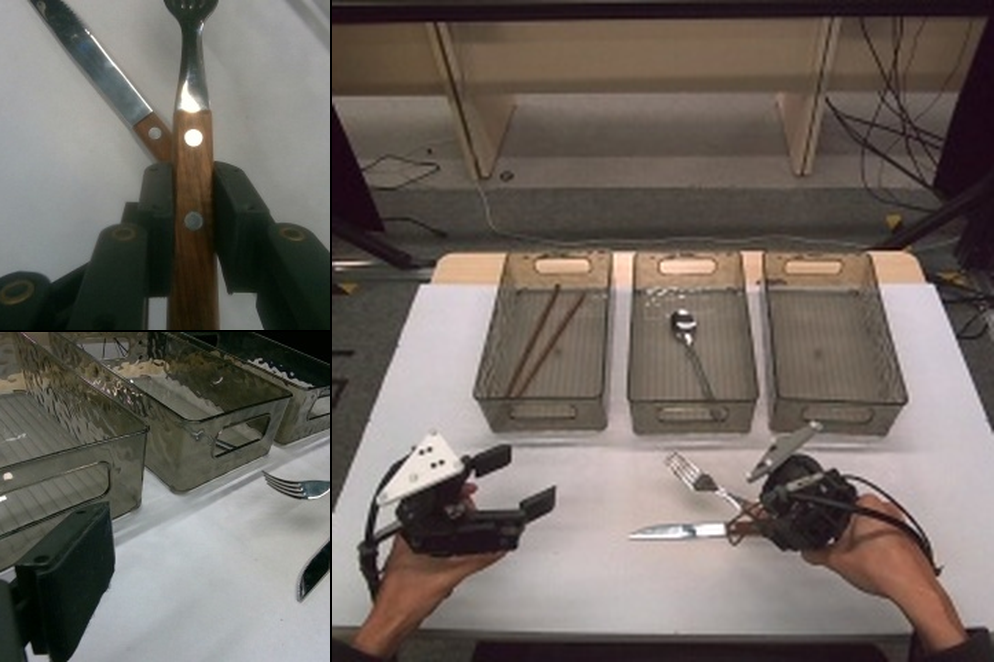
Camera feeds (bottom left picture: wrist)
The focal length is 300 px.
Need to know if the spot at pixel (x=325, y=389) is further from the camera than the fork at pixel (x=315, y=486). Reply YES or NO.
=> YES
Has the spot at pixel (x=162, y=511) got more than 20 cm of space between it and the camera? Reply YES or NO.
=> YES
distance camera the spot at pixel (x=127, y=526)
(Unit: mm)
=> Approx. 244 mm
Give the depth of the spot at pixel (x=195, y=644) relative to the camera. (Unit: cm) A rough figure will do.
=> Approx. 18 cm
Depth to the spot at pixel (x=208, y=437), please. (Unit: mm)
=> Approx. 249 mm
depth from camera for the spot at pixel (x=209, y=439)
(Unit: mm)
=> Approx. 254 mm
